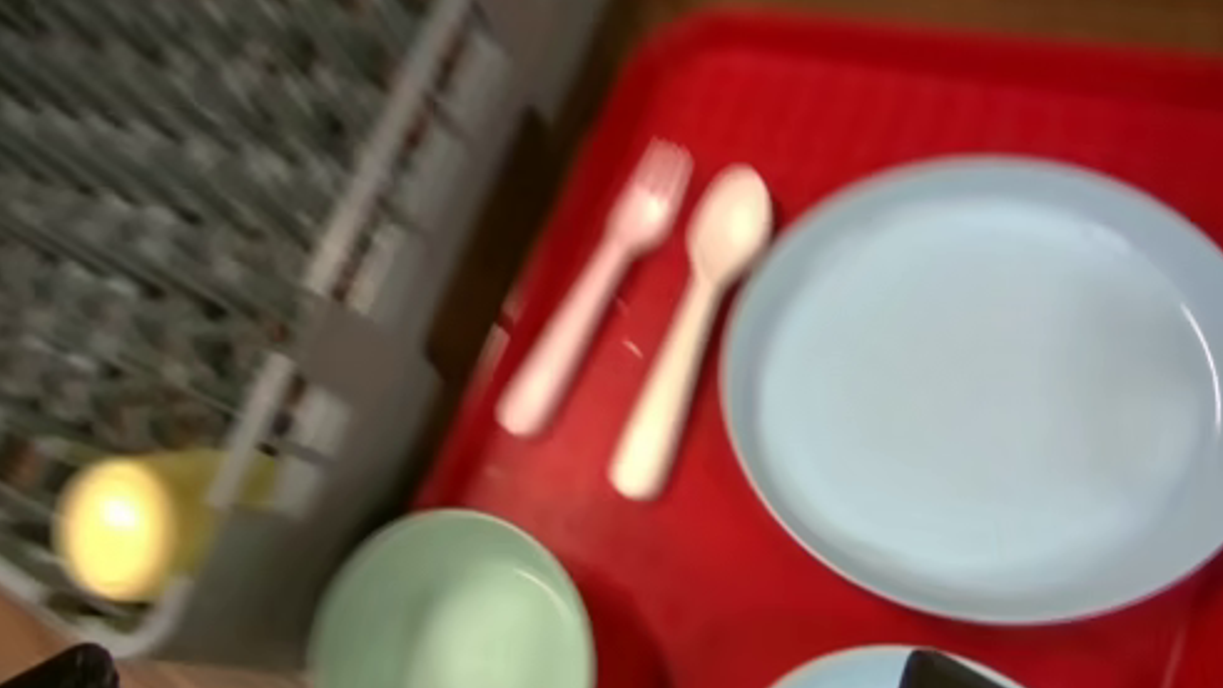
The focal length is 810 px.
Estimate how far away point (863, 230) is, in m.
0.35
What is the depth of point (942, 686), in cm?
8.5
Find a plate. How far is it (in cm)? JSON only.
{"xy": [1002, 365], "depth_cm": 31.9}
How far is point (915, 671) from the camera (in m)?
0.09
